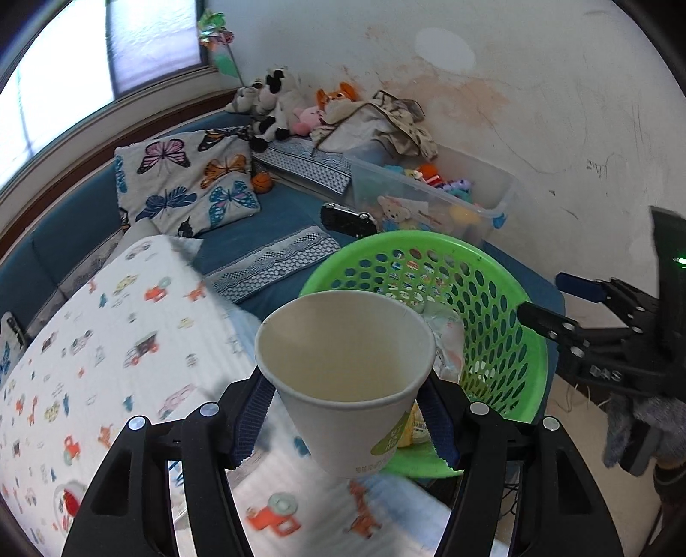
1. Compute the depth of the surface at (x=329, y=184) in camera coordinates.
0.831 metres
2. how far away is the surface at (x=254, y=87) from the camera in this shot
0.919 metres
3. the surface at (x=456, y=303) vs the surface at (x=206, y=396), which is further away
The surface at (x=456, y=303)
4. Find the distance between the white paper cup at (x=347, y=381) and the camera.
0.127 metres
